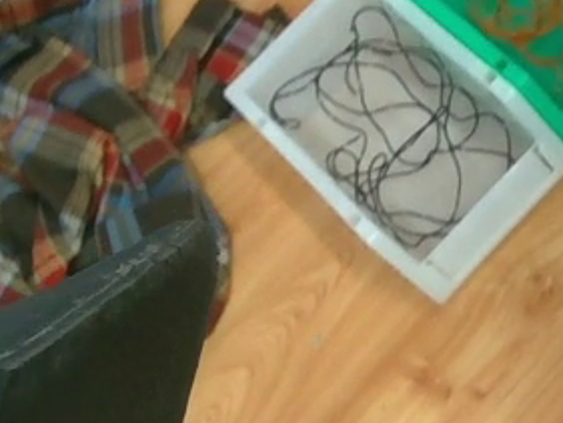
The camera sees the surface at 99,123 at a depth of 0.648 m.
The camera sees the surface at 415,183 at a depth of 0.561 m.
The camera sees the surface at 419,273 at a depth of 0.502 m.
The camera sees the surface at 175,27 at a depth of 0.680 m.
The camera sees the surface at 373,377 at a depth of 0.550 m.
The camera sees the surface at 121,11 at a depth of 0.689 m.
